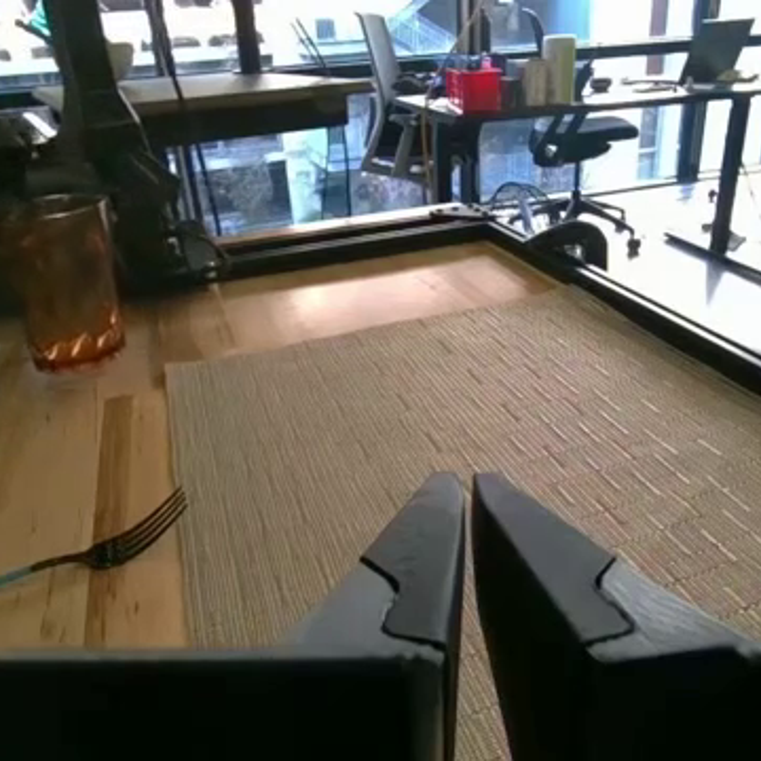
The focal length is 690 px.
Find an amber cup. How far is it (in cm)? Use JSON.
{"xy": [45, 239], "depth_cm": 47.8}
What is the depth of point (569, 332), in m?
0.548
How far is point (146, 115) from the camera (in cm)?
101.8
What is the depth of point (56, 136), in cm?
57.3
